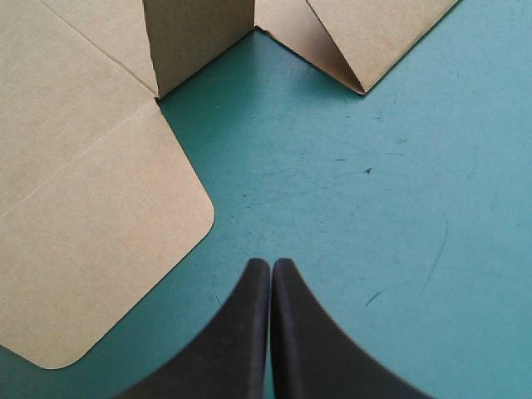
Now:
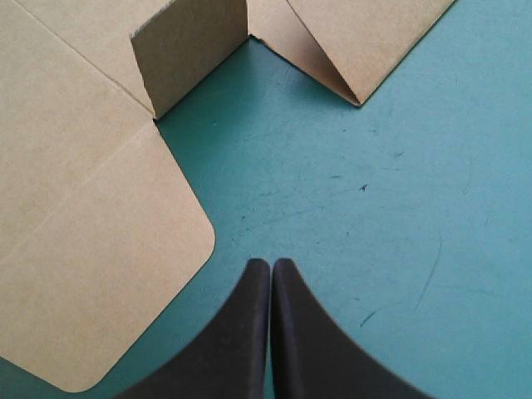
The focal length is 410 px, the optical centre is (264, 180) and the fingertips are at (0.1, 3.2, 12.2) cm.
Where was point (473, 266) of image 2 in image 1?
[480, 248]
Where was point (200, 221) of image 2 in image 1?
[199, 197]
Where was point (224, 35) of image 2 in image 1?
[231, 19]
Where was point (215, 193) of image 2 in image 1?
[216, 171]
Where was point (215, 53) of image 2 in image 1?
[222, 37]
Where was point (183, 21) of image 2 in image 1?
out of view
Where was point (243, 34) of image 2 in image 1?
[250, 24]
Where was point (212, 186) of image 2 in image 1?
[213, 165]
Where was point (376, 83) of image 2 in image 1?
[381, 74]
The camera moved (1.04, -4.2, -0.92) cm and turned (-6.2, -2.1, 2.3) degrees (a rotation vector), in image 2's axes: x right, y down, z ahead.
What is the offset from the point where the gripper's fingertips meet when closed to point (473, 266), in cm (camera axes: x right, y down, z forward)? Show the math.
In image 1: (480, 248)
Lens distortion: small
Corrected for the turn = (480, 248) rotated by (6.2, 2.1, -2.3) degrees = (499, 195)
Parallax in y = 195 − 266 = -71 px
Pixels from centre = 195 − 180 = 15 px
Depth = (focal length × move down − pixels from centre × move ahead) ÷ parallax = (410 × (-4.2) − 15 × (-0.92)) ÷ (-71) = (-1722 − (-13.8)) ÷ (-71) = -1708.2 ÷ (-71) = 24.1 cm
Right of the camera ≈ 12.1 cm
Down from the camera ≈ 5.0 cm
From the fingertips = (right, down, depth) − fingertips = (12.1, 5.0, 24.1) − (0.1, 3.2, 12.2) = (12.0, 1.8, 11.9) cm
Would closing now pinch that exact spot? no
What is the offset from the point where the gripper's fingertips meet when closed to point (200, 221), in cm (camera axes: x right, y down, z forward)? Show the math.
In image 1: (199, 197)
Lens distortion: small
Corrected for the turn = (199, 197) rotated by (6.2, 2.1, -2.3) degrees = (214, 155)
Parallax in y = 155 − 221 = -66 px
Pixels from centre = 155 − 180 = -25 px
Depth = (focal length × move down − pixels from centre × move ahead) ÷ parallax = (410 × (-4.2) − (-25) × (-0.92)) ÷ (-66) = (-1722 − 23) ÷ (-66) = -1745 ÷ (-66) = 26.4 cm
Right of the camera = (x − centre x) × depth ÷ focal length = (200 − 264) × 26.4 ÷ 410 = -4.1 cm
Down from the camera = (y − centre y) × depth ÷ focal length = (221 − 180) × 26.4 ÷ 410 = 2.6 cm
From the fingertips = (right, down, depth) − fingertips = (-4.1, 2.6, 26.4) − (0.1, 3.2, 12.2) = (-4.2, -0.6, 14.2) cm
Would closing now pinch that exact spot? no
